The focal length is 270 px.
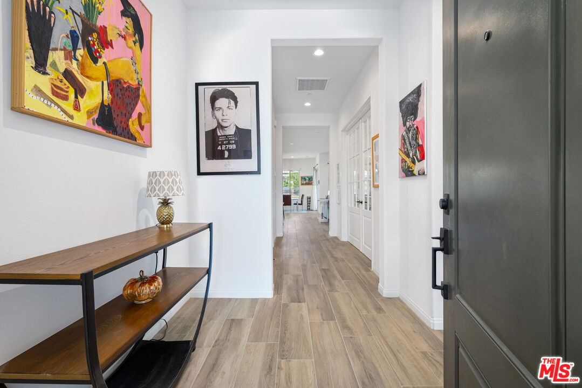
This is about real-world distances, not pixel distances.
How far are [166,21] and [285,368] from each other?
9.29 feet

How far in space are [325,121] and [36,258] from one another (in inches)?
231

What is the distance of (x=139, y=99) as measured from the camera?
1.81m

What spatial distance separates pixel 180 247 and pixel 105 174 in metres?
1.18

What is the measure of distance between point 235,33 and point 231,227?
6.44 ft

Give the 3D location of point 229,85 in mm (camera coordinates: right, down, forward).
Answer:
(-616, -1088, 2682)

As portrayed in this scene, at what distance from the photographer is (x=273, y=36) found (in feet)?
8.82

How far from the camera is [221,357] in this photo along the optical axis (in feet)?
5.79

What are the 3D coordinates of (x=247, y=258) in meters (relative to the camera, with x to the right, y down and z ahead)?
(-0.44, 0.66, 2.74)

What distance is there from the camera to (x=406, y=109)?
2432mm

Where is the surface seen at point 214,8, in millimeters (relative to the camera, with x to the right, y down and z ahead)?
(-763, -1850, 2666)

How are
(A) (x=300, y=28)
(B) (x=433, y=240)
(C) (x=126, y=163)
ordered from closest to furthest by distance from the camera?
(C) (x=126, y=163) → (B) (x=433, y=240) → (A) (x=300, y=28)

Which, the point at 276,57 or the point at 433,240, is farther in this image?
the point at 276,57

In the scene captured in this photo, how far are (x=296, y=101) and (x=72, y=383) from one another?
519 cm

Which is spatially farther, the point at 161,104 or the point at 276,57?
the point at 276,57

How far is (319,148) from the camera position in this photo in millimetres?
10969

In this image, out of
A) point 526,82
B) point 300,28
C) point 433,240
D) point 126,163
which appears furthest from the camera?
point 300,28

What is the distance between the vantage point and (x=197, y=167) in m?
2.73

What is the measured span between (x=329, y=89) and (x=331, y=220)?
2991mm

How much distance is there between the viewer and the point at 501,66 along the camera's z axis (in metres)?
0.58

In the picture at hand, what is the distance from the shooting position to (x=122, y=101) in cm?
163

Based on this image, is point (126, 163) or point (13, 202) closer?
point (13, 202)

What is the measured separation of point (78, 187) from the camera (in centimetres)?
132
